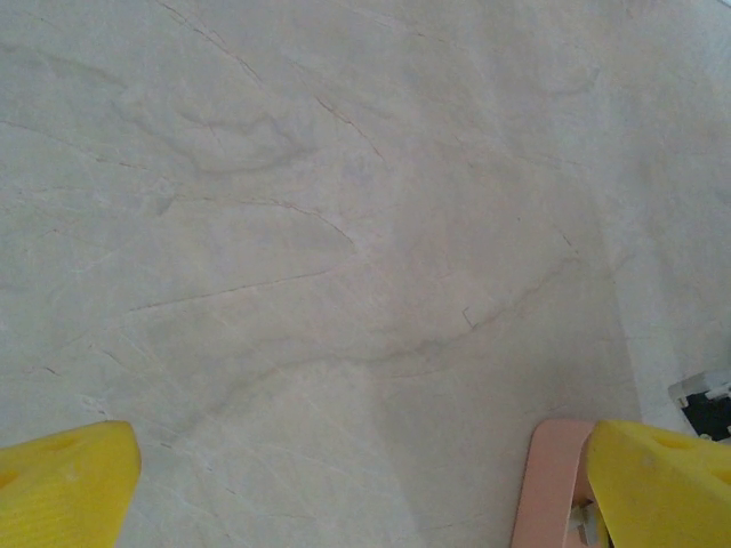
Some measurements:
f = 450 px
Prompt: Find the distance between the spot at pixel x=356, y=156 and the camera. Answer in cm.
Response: approx. 25.9 cm

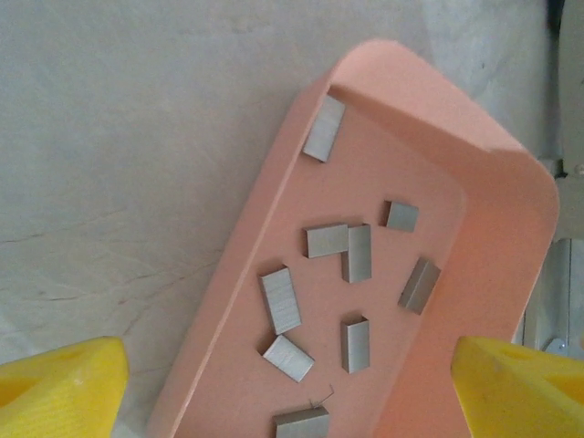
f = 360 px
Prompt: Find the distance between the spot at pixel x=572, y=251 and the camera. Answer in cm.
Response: approx. 22.6 cm

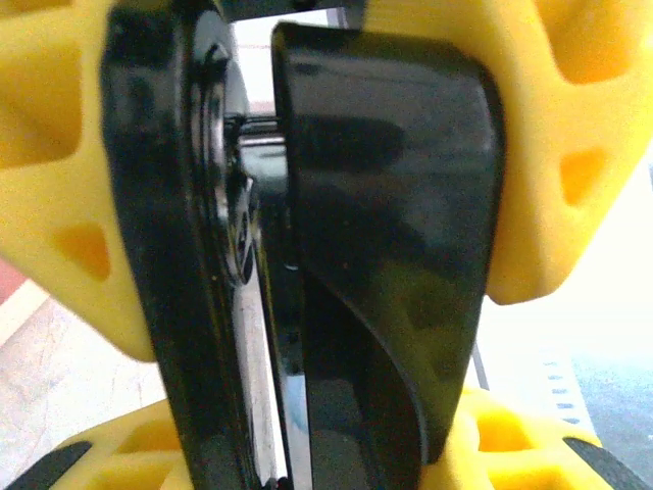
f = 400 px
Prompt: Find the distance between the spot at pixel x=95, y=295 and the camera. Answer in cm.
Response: approx. 4.1 cm

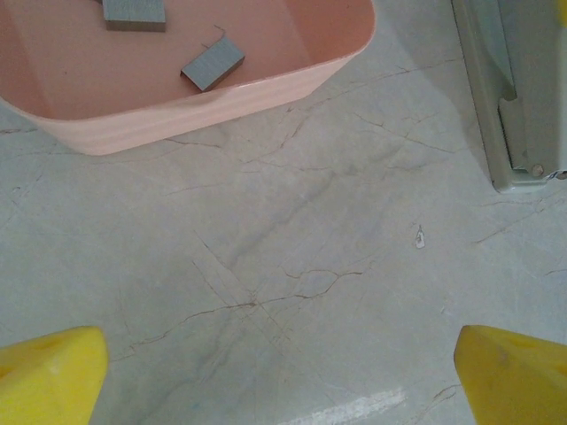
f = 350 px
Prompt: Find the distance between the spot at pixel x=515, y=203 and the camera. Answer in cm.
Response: approx. 19.4 cm

